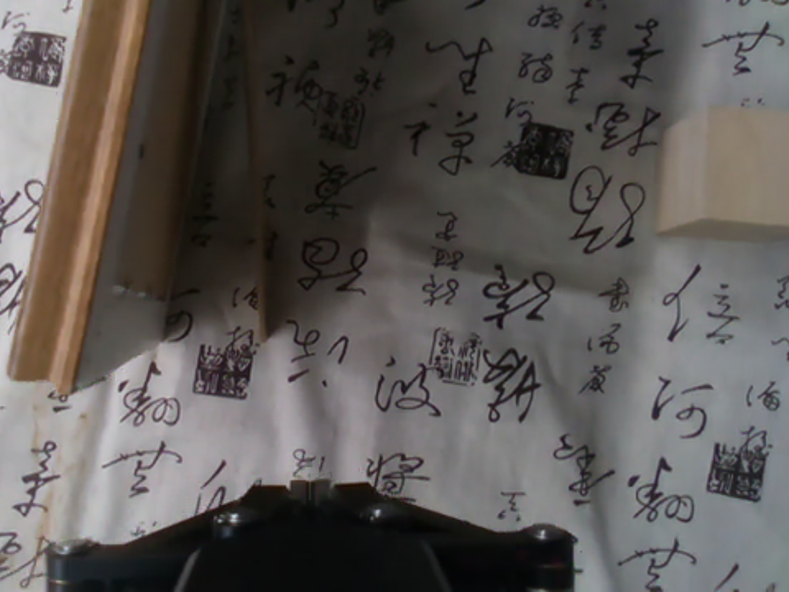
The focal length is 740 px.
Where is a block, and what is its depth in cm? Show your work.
Position in the image: (740, 158)
Edges: (735, 238), (743, 108)
Span in pixels = sqrt((743 - 735)**2 + (238 - 108)**2) = 130 px
Actual span ~ 6.9 cm
Distance from the camera = focal length * actual span / span in pixels = 740 * 6.9 / 130 = 39.3 cm
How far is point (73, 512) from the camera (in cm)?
42.4
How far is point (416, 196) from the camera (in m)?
0.44
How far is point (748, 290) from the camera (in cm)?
43.5
